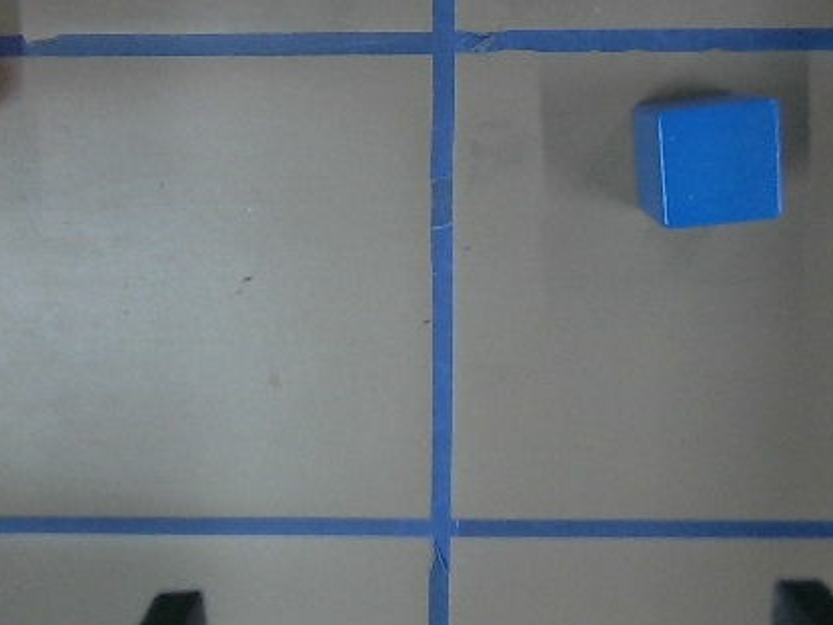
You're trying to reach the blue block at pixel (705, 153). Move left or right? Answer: right
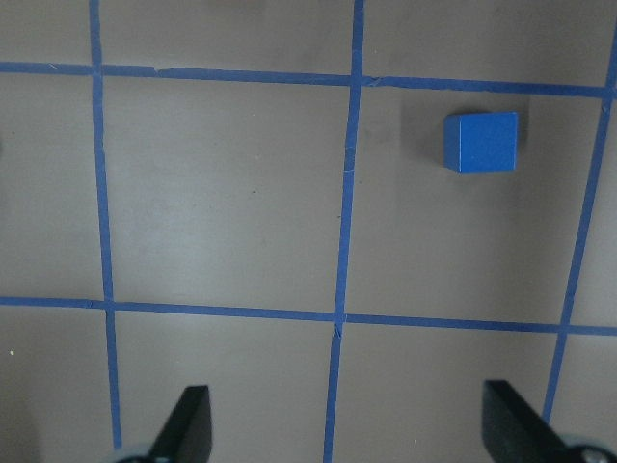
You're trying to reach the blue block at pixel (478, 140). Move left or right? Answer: right
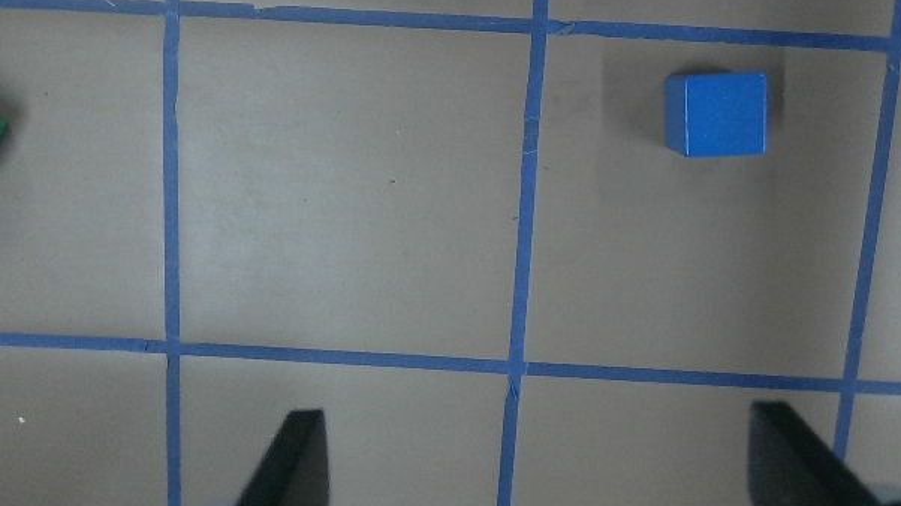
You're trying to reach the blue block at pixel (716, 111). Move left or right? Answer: right
